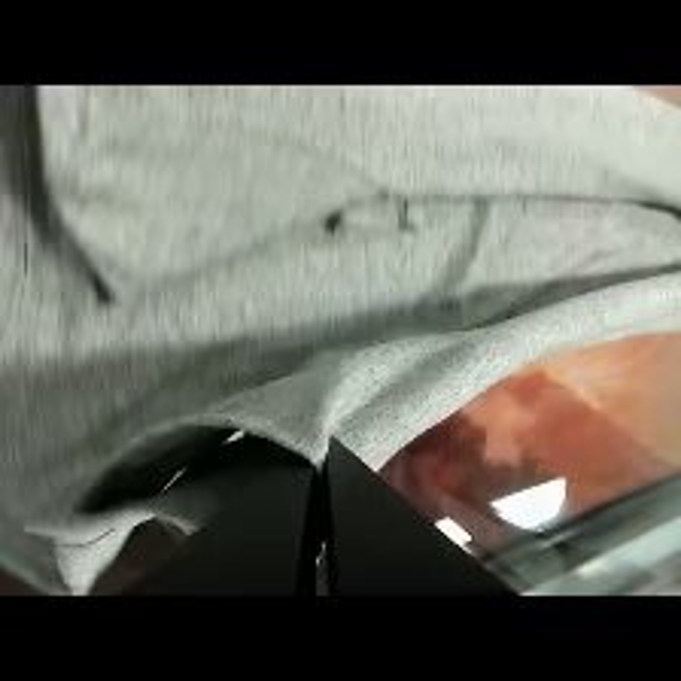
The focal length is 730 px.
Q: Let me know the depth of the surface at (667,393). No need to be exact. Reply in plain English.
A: 62 cm or so.
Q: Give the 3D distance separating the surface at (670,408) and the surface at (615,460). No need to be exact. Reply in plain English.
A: Roughly 8 cm in a straight line.
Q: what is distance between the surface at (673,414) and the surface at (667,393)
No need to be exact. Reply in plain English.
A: Roughly 3 cm.
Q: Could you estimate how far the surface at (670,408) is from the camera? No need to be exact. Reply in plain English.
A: Its depth is about 63 cm.
